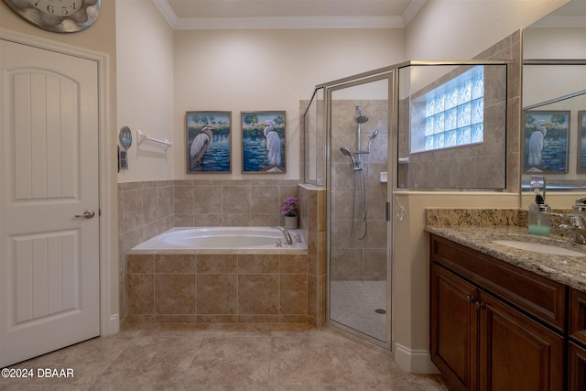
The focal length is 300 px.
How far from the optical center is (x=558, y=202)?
161 centimetres

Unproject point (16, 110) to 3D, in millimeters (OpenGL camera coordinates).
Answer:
(-1750, 540, -1929)

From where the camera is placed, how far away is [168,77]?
3469 mm

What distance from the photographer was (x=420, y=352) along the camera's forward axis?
6.24ft

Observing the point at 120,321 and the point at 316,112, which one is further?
the point at 316,112

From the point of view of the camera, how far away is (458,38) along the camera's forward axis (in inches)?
97.8

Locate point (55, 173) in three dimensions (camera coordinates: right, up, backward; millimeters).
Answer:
(-1621, 150, -2076)

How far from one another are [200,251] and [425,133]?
6.58ft

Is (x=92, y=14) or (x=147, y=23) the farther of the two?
(x=147, y=23)

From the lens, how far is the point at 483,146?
2.08 meters

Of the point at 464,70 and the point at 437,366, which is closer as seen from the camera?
the point at 437,366

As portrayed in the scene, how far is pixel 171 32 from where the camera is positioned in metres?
3.53

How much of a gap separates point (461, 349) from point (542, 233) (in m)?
0.72

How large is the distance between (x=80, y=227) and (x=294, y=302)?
1704mm

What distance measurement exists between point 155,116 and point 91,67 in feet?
2.99

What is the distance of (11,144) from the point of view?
75.6 inches

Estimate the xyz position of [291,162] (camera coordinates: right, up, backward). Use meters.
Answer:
(-0.02, 0.39, -3.65)

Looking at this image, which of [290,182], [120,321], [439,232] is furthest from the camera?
[290,182]

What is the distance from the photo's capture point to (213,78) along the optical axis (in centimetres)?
362

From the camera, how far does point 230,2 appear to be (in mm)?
3203

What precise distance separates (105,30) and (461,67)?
2593 mm

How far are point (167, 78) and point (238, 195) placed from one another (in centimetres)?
154

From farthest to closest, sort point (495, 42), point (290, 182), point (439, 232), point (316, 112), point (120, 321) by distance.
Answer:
point (290, 182), point (316, 112), point (120, 321), point (495, 42), point (439, 232)
